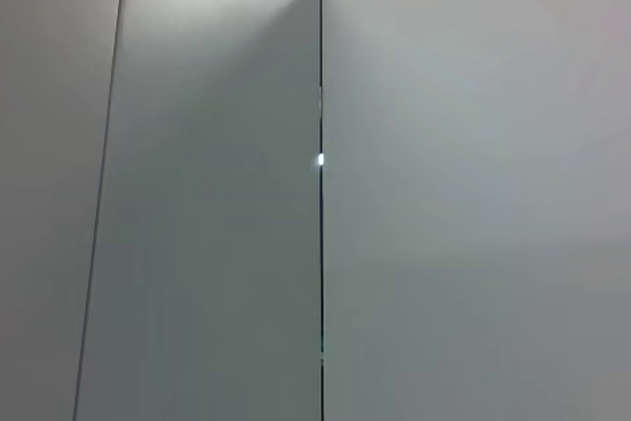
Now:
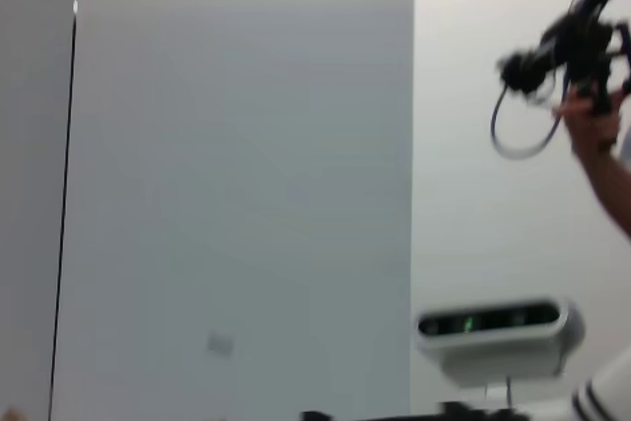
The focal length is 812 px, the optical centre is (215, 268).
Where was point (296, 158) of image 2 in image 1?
[604, 398]
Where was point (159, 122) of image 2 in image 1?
[426, 362]
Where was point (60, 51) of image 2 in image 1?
[312, 293]
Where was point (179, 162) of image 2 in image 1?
[455, 406]
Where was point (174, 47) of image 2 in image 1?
[435, 280]
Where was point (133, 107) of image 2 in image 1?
[393, 347]
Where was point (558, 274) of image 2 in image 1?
out of view
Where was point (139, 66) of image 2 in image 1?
[397, 302]
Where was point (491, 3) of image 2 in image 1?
out of view
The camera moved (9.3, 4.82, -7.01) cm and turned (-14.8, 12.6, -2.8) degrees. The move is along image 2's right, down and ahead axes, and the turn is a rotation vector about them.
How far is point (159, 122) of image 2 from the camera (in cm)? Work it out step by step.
In image 1: (426, 362)
Lens distortion: small
Without the rotation = (426, 362) rotated by (14.8, -12.6, 2.8) degrees = (243, 156)
Shift in x = 243 − 159 = 84 px
Pixels from centre = 243 − 215 = 28 px
Depth = (focal length × move right − pixels from centre × move ahead) ÷ shift = (812 × 9.3 − 28 × (-7.01)) ÷ 84 = (7551.6 − (-196.28)) ÷ 84 = 7747.88 ÷ 84 = 92.2 cm
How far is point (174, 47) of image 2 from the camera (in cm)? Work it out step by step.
In image 1: (435, 280)
Lens distortion: small
Without the rotation = (435, 280) rotated by (14.8, -12.6, 2.8) degrees = (258, 75)
Shift in x = 258 − 174 = 84 px
Pixels from centre = 258 − 215 = 43 px
Depth = (focal length × move right − pixels from centre × move ahead) ÷ shift = (812 × 9.3 − 43 × (-7.01)) ÷ 84 = (7551.6 − (-301.43)) ÷ 84 = 7853.03 ÷ 84 = 93.5 cm
